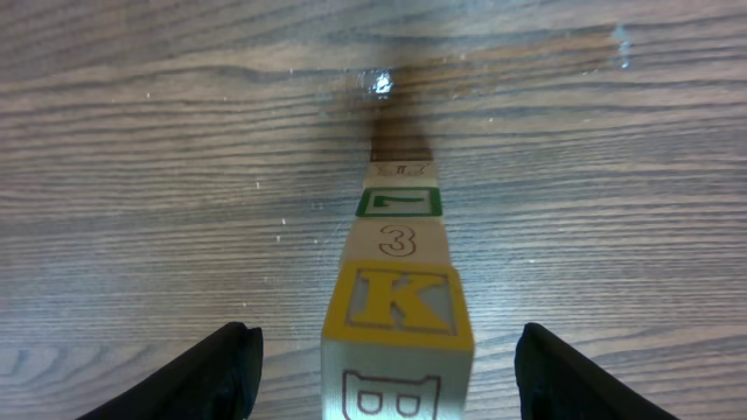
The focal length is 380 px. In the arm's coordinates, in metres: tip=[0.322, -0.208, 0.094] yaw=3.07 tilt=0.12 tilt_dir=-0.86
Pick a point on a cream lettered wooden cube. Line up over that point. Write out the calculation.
Cream lettered wooden cube: pixel (398, 343)
Spot straight below the gripper: (371, 344)
Gap right in the picture ≈ 0.007 m
Gap up in the picture ≈ 0.014 m
Picture right, in the arm's axes = (cos(yaw), sin(yaw)) = (cos(3.07), sin(3.07)) = (-0.997, 0.072)
Picture up, in the arm's axes = (-sin(yaw), cos(yaw)) = (-0.072, -0.997)
Move = gap right · picture right + gap up · picture up = 0.007 · (-0.997, 0.072) + 0.014 · (-0.072, -0.997) = (-0.008, -0.013) m
Goal = tip + move = (0.322, -0.208) + (-0.008, -0.013) = (0.314, -0.221) m
Length of the move = √((-0.008)² + (-0.013)²) = 0.015 m
Lined up already (within 0.02 m)? 0.015 < 0.02, so yes
